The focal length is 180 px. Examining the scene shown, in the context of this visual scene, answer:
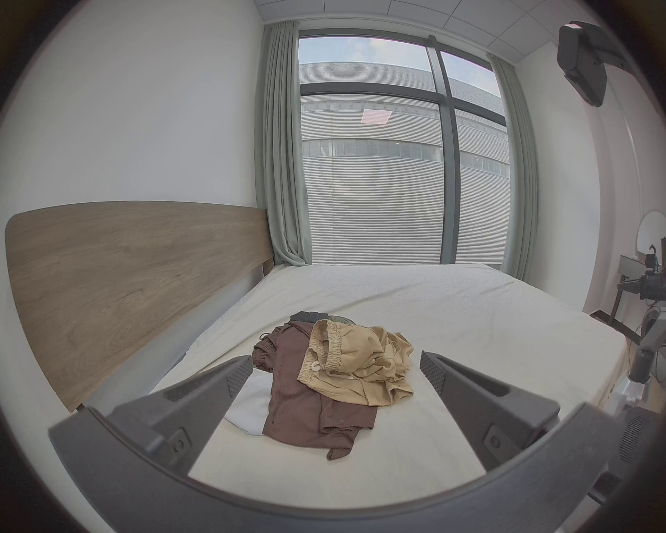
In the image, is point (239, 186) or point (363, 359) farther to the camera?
point (239, 186)

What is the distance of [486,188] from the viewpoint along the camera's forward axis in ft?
4.355

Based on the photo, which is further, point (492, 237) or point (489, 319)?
point (492, 237)

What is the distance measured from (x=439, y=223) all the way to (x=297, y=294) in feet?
4.792

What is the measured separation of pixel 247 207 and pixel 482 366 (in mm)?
1356

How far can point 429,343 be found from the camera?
52.5cm

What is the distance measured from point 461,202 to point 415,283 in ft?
3.366

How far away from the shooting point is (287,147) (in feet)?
3.958

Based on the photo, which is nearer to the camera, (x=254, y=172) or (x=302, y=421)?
(x=302, y=421)

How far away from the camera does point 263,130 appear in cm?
115.2

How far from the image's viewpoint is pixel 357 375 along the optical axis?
398 mm

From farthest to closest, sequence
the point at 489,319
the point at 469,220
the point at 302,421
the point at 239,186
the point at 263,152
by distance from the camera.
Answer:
the point at 469,220 → the point at 263,152 → the point at 239,186 → the point at 489,319 → the point at 302,421

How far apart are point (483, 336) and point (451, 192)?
53.75 inches

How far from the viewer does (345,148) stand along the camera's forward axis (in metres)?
1.347

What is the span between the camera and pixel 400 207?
1498mm

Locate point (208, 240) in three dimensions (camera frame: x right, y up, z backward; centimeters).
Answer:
(-53.4, 11.2, -68.1)

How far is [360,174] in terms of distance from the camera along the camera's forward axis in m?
1.412

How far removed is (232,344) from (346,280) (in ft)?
2.456

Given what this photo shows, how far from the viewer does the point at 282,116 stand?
111.9 cm

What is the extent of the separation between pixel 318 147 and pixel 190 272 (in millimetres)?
1349

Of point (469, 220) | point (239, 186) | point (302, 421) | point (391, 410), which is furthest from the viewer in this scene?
point (469, 220)

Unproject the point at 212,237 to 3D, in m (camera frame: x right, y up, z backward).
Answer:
(-0.535, 0.129, -0.708)

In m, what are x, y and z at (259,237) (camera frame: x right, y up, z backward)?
(-0.512, 0.203, -1.202)
